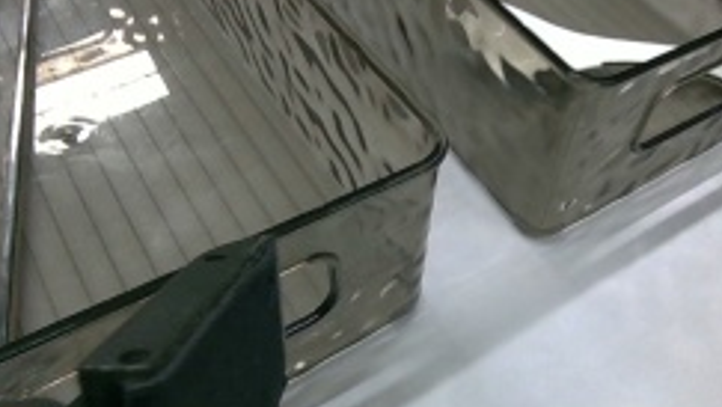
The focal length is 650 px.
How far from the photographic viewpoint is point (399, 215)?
161 millimetres

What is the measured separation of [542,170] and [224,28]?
6.40 inches

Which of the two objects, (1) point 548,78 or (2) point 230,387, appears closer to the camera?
(2) point 230,387

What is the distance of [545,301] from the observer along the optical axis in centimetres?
21.3

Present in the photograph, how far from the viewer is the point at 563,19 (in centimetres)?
30.7

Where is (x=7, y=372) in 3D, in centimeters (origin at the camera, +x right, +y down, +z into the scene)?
(-6.4, 3.1, 12.9)

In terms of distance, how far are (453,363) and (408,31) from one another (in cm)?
12.5

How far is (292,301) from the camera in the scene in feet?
0.543

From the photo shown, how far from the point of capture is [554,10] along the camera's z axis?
1.024ft

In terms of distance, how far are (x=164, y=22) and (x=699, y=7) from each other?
9.72 inches

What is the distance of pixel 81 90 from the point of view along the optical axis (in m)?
0.277

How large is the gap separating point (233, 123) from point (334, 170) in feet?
0.166

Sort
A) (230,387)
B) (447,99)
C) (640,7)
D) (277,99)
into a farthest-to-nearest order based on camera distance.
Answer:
(640,7) > (277,99) > (447,99) > (230,387)

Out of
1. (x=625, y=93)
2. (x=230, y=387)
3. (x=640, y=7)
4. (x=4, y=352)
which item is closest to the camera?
(x=230, y=387)

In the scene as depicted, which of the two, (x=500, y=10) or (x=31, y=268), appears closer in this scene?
(x=500, y=10)

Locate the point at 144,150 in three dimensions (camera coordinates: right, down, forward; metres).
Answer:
(-0.079, -0.020, 0.256)

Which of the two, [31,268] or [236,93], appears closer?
[31,268]

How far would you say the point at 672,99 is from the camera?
0.271 m

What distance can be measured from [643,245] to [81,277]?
0.193 m

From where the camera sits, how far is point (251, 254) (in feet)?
0.293

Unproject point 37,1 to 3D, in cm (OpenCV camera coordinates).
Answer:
(-14.0, -8.9, 31.3)

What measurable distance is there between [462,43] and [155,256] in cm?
12.4

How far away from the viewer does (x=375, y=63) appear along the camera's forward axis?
172 millimetres
